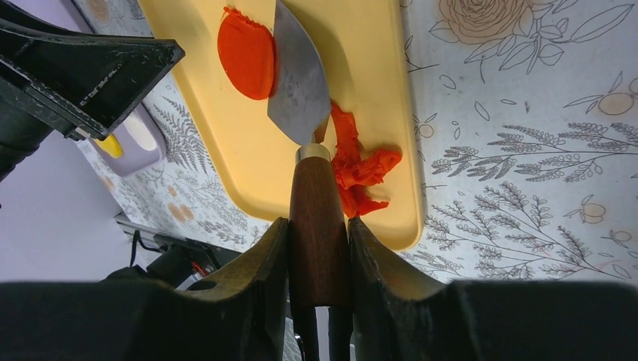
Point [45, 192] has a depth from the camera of 0.673 m.
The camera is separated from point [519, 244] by 0.211 m.
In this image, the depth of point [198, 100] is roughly 0.315 m.
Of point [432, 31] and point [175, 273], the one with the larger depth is point [175, 273].
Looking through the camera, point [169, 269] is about 0.554 m away.
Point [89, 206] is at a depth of 0.738 m.
